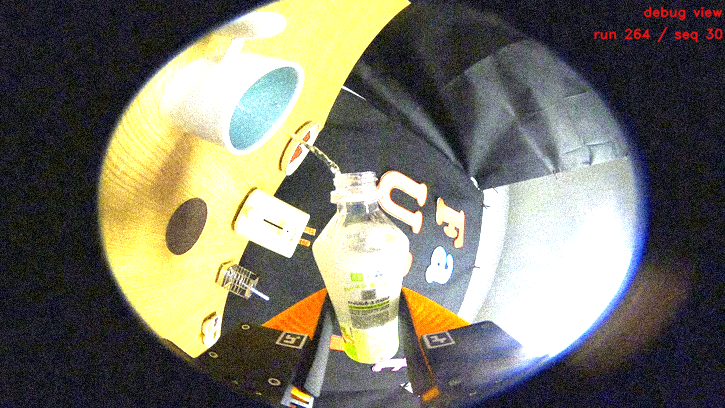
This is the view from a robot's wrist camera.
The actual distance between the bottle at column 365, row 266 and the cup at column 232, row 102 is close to 0.105 metres.
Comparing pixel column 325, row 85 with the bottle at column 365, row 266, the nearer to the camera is the bottle at column 365, row 266.
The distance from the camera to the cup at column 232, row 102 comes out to 0.044 metres.
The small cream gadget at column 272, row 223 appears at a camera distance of 0.327 metres.
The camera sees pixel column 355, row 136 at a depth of 0.832 metres.
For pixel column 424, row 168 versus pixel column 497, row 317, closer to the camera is pixel column 424, row 168.
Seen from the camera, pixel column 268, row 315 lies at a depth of 0.489 metres.
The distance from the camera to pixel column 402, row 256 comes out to 0.099 metres.
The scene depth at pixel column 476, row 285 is 1.504 metres.
